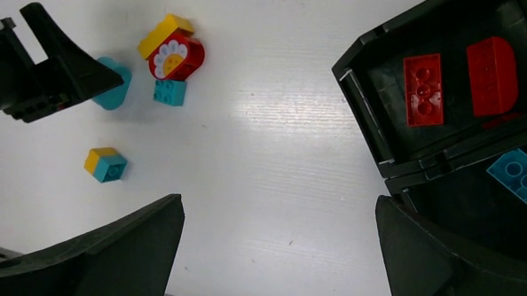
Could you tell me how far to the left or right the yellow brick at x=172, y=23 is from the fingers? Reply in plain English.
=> Seen from the wrist camera, the yellow brick at x=172, y=23 is offset from the fingertips by 5.3 inches to the left.
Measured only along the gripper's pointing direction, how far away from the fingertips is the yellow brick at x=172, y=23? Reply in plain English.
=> The forward offset of the yellow brick at x=172, y=23 from the gripper's fingertips along the gripper's axis is 11.6 inches.
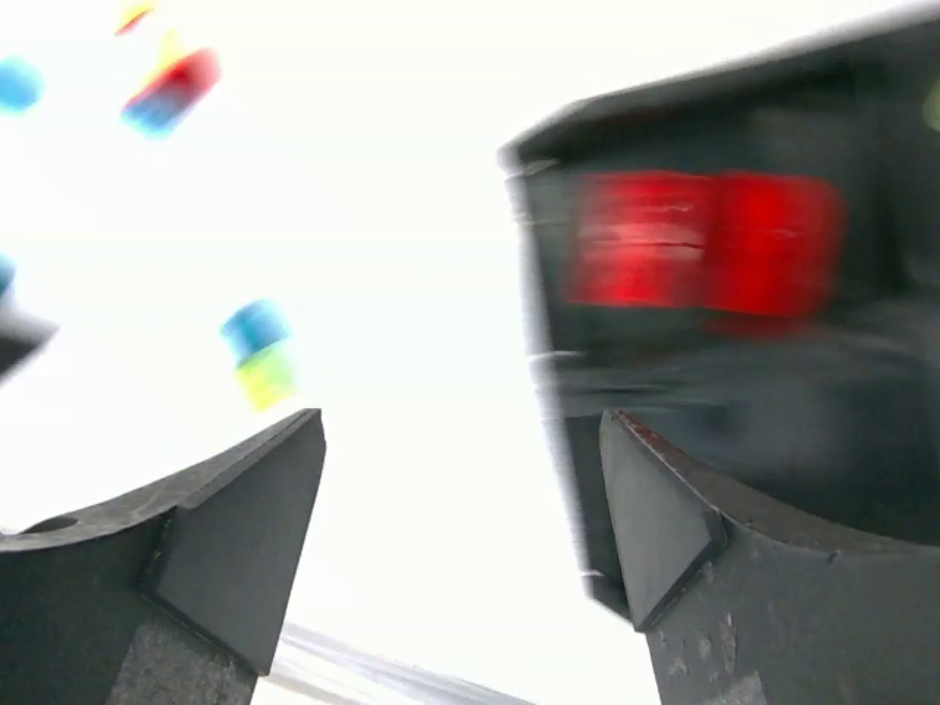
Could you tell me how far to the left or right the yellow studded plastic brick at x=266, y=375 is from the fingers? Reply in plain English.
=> Seen from the wrist camera, the yellow studded plastic brick at x=266, y=375 is offset from the fingertips by 4.9 inches to the left.
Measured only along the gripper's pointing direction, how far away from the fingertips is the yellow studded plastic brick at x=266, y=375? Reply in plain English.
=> The forward offset of the yellow studded plastic brick at x=266, y=375 from the gripper's fingertips along the gripper's axis is 5.0 inches.
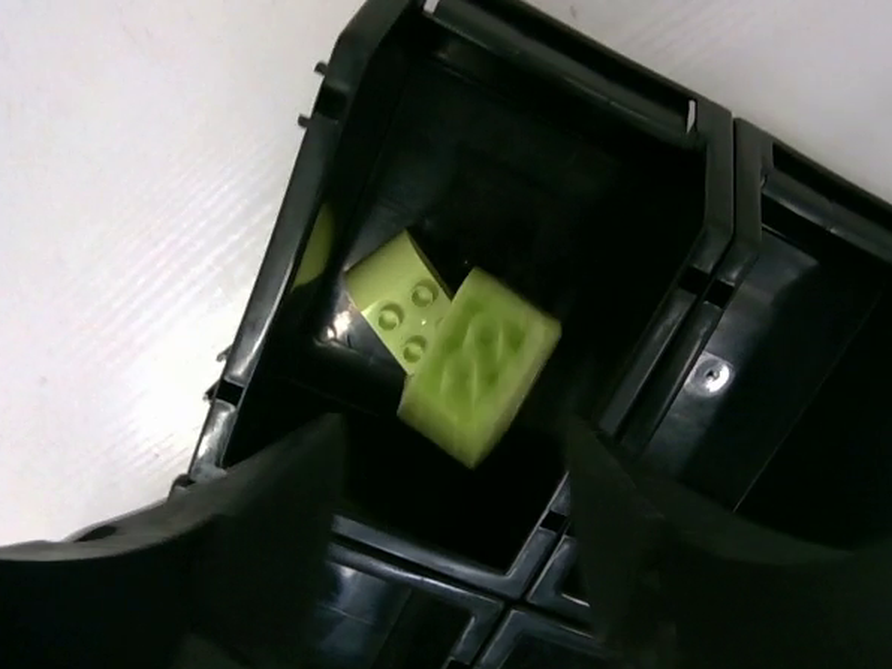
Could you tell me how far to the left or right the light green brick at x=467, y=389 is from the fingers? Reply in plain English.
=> Seen from the wrist camera, the light green brick at x=467, y=389 is offset from the fingertips by 0.1 inches to the right.
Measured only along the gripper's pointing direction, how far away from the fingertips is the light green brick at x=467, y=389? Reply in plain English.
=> The forward offset of the light green brick at x=467, y=389 from the gripper's fingertips along the gripper's axis is 1.7 inches.
